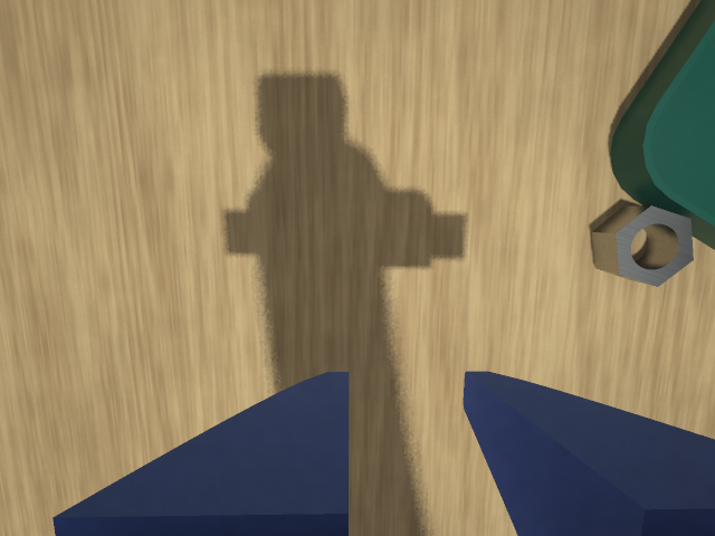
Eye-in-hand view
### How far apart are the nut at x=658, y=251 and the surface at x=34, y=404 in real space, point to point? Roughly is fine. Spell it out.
Four hundred two millimetres

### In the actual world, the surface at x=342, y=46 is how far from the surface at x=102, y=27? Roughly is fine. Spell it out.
One hundred thirty-five millimetres

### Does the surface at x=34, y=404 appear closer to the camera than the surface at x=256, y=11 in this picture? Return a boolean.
False

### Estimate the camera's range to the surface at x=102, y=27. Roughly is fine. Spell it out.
One hundred ninety-five millimetres

